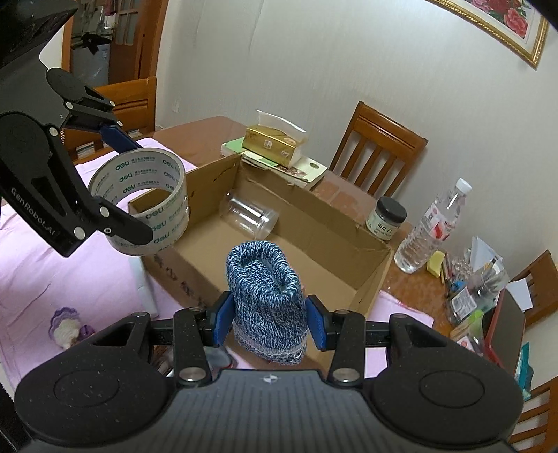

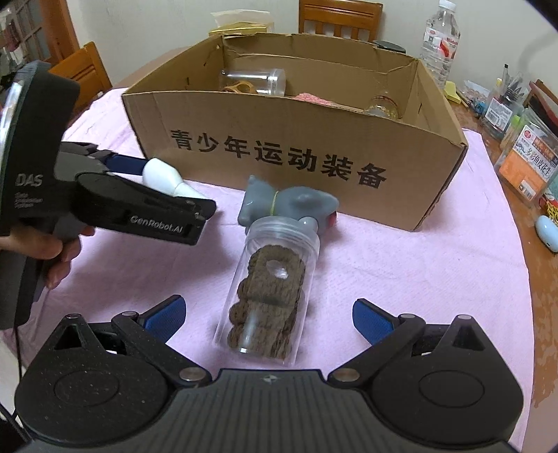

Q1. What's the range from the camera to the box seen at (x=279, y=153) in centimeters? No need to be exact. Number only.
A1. 20

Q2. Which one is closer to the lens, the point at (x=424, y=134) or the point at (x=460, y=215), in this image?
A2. point at (x=424, y=134)

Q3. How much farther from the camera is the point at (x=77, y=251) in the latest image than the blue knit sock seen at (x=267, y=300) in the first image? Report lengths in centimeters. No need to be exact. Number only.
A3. 3

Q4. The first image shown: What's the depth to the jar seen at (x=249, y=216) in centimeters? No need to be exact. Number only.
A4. 42

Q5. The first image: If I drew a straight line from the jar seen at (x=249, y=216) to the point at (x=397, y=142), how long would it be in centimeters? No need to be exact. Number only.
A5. 99

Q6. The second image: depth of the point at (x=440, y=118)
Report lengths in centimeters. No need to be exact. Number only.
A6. 18

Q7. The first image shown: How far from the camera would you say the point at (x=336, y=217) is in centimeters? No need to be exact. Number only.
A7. 38

